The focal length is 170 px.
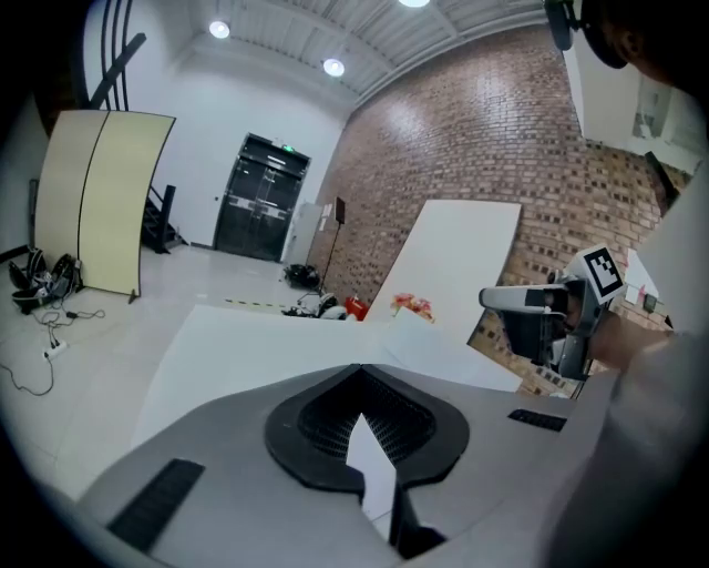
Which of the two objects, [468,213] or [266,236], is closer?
[468,213]

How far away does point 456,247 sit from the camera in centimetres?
116.7

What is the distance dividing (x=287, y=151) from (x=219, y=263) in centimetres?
353.7

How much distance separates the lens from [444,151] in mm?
1472

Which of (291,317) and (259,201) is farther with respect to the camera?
(259,201)

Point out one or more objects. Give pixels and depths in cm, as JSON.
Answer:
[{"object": "wall", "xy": [464, 143], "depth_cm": 127.2}]

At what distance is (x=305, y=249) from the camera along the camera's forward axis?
13.774 ft

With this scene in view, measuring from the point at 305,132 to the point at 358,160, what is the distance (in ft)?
8.33

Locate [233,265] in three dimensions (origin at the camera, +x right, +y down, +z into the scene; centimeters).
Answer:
(-278.9, -37.6, 320.9)

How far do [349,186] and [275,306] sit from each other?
263.3cm

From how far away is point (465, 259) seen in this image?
1086 millimetres

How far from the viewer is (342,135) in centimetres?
416.6

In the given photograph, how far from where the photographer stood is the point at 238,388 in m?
0.22

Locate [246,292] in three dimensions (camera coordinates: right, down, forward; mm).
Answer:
(-1725, 149, 2294)

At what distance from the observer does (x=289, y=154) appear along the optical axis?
3.94 m

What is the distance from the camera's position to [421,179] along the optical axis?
1.71m

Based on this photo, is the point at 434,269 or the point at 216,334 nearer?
the point at 216,334

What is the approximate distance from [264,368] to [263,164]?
5.43 metres
